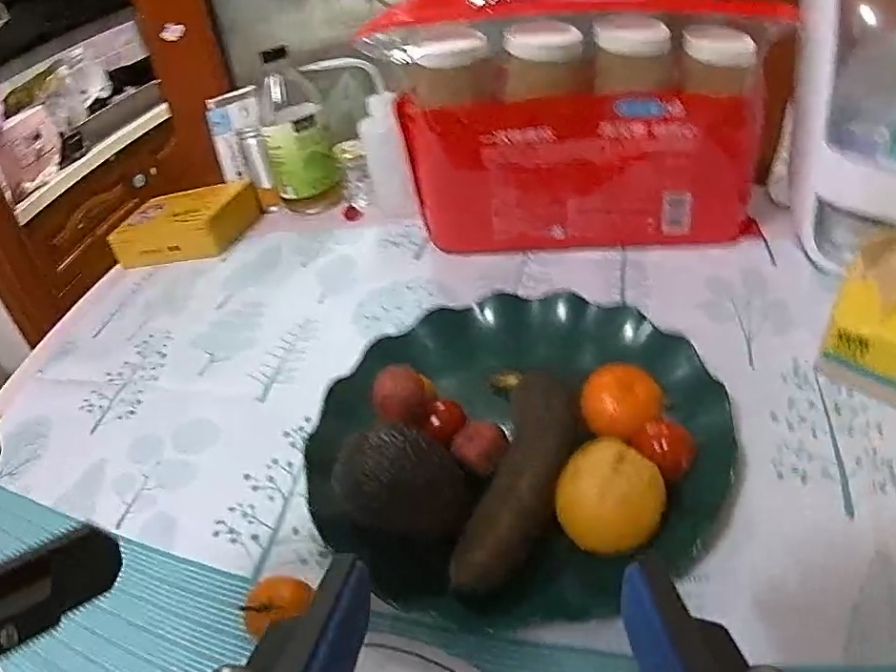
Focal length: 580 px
1. Looking at this photo, what's the depth of the green plate? (in centimeters) Tell me briefly.
The camera is separated from the green plate by 38.8 cm.
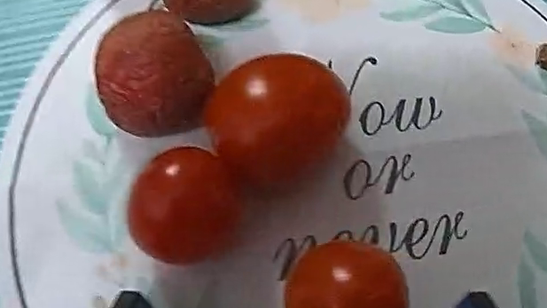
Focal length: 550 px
2. Looking at this photo, what's the depth of the white patterned plate? (in centimeters) Tell me briefly.
The camera is separated from the white patterned plate by 15.2 cm.
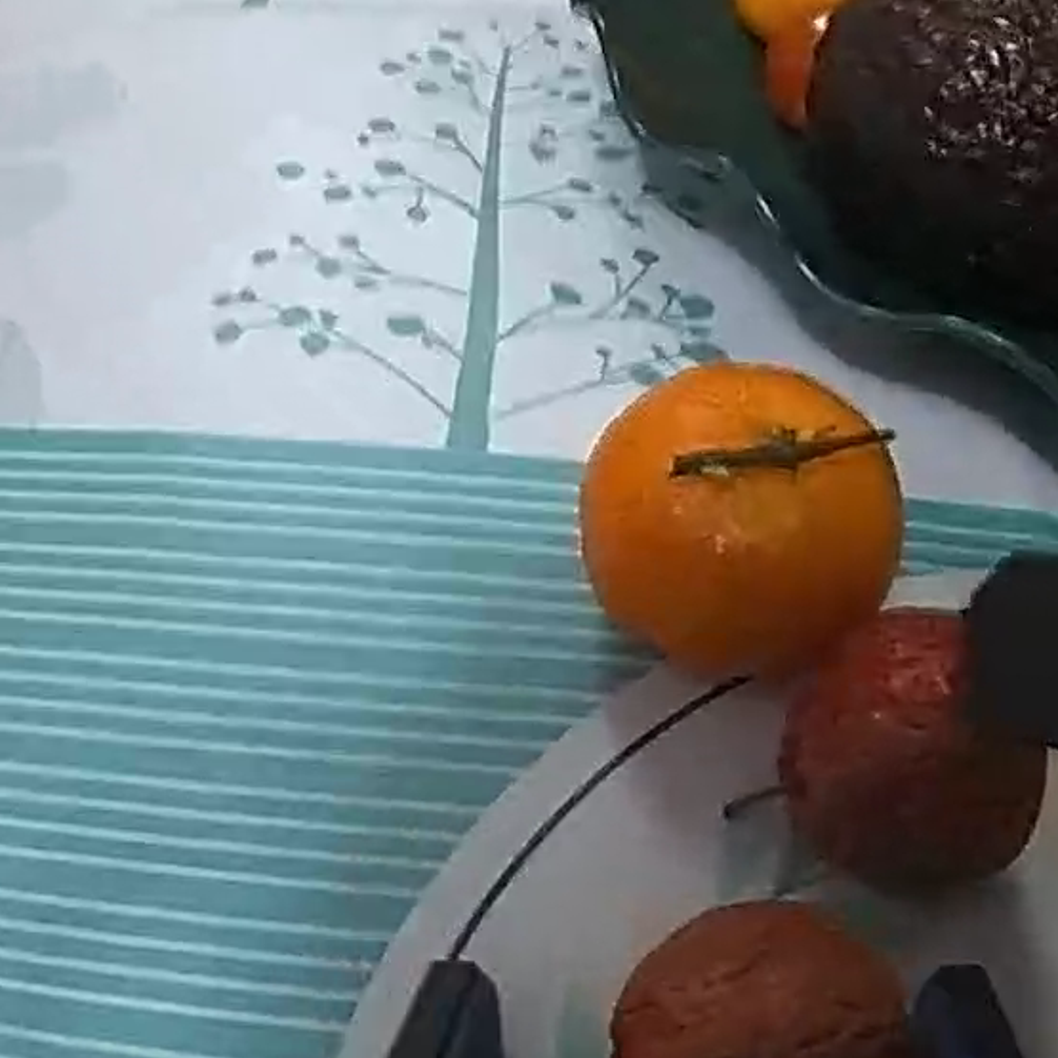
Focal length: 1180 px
3. Looking at this photo, what's the depth of the small orange near (744, 519)? (in centimeters) Tell me briefly.
The camera is separated from the small orange near (744, 519) by 12.9 cm.
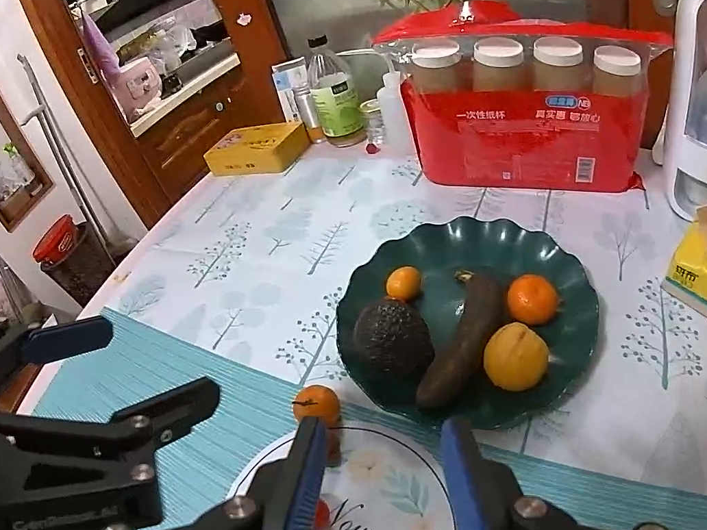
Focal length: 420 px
4. Looking at this photo, what's the depth of the dark avocado near (390, 331)? (in centimeters) Tell me briefly.
The camera is separated from the dark avocado near (390, 331) by 33.4 cm.
